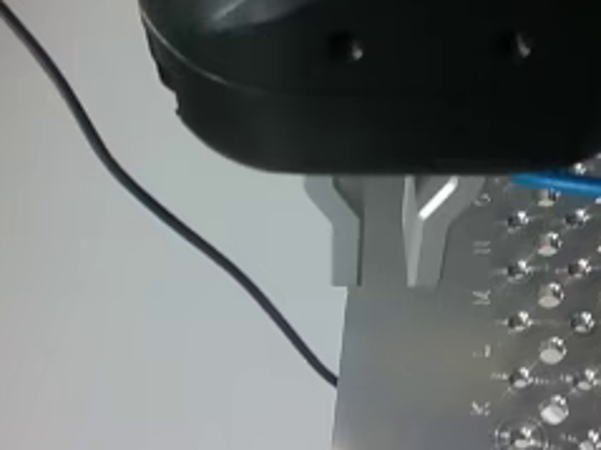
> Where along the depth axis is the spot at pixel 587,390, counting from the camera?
24.2 centimeters
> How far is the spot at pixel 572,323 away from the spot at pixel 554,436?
3.9 centimeters
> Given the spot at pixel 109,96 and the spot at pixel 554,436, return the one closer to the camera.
the spot at pixel 554,436
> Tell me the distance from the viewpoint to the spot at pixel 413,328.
27.0 centimeters
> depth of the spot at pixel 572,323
25.4 centimeters
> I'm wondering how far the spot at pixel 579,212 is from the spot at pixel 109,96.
114.5 centimeters
